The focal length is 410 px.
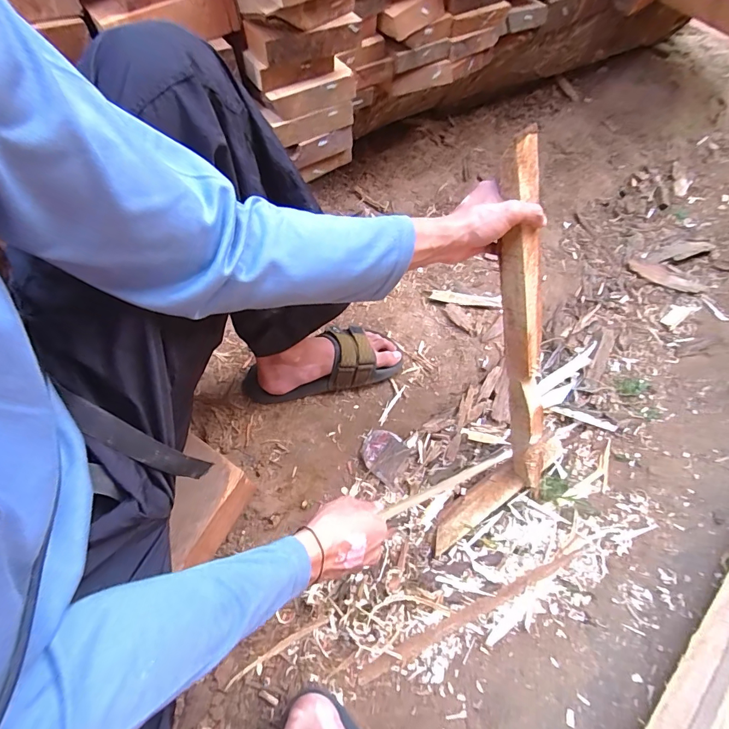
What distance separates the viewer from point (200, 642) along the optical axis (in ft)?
1.03

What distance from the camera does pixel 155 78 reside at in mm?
303

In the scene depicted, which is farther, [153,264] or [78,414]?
[78,414]

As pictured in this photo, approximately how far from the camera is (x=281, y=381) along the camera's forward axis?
65.9 cm

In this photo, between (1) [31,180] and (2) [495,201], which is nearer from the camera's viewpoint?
(1) [31,180]

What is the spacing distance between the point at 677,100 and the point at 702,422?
3.024 feet

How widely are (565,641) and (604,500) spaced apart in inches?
9.25

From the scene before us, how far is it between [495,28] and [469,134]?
282 millimetres

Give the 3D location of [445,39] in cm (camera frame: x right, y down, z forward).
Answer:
(14.1, -56.6, 71.9)

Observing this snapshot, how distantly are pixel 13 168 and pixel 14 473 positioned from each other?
174 millimetres

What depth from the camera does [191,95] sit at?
0.31 metres

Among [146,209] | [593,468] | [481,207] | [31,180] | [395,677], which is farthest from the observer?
[593,468]

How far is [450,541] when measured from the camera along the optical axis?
65.8cm

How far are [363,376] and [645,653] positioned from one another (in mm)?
531

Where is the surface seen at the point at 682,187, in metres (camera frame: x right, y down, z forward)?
(0.831, -0.462, 1.078)

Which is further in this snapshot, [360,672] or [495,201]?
[360,672]

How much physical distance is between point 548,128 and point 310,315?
3.088 ft

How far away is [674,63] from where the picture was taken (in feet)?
3.79

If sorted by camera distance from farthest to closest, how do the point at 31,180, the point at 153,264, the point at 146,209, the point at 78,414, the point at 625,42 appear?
the point at 625,42, the point at 78,414, the point at 153,264, the point at 146,209, the point at 31,180

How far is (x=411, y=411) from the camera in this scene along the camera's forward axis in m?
0.72

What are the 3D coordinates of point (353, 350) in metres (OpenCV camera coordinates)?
(-0.017, -0.024, 0.676)

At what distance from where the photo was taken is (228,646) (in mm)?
332

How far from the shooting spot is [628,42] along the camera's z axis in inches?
41.29
